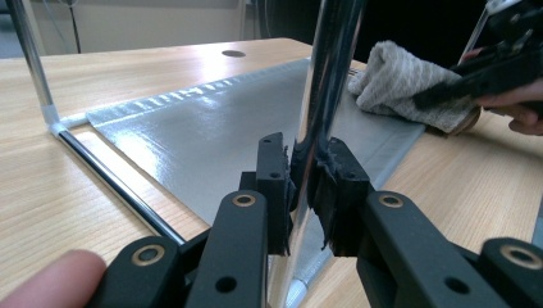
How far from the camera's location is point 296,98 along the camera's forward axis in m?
0.409

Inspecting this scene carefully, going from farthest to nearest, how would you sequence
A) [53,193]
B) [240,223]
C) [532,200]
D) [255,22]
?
[255,22], [532,200], [53,193], [240,223]

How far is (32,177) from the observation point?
211mm

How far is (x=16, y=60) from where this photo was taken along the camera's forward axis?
0.399m

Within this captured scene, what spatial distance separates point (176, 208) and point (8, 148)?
0.542 ft

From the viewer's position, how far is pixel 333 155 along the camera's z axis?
3.49 inches

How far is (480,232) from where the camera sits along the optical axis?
0.728ft

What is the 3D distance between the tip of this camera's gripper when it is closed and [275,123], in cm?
22.6

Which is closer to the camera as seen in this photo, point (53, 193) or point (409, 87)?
point (53, 193)

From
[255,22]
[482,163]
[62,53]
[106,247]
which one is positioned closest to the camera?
[106,247]

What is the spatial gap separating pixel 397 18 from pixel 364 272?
1.158 metres

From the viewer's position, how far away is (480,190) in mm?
271

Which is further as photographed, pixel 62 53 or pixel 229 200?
pixel 62 53

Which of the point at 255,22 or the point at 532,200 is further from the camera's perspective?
the point at 255,22

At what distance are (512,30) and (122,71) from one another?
0.487 m

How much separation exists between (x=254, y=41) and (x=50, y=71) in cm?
42.5

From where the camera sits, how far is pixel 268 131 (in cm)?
31.7

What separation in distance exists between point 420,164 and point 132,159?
28.8 cm

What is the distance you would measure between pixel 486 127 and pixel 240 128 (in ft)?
1.189

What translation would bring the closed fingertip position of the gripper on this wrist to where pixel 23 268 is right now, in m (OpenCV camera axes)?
(-0.147, 0.056, 0.040)

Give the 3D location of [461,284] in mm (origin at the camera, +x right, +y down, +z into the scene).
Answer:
(34, 23, 49)

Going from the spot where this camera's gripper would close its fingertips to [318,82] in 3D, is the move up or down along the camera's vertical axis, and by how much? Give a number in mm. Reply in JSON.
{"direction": "up", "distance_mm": 27}

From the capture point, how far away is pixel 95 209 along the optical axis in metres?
0.194

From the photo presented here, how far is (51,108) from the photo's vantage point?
0.839 feet

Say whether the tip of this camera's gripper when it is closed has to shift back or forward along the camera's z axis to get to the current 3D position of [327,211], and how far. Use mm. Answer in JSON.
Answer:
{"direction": "back", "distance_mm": 30}

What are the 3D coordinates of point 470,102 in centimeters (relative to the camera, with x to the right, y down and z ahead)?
(23.6, -6.2, 32.7)

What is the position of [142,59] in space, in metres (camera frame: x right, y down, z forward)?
(-0.219, -0.160, 0.470)
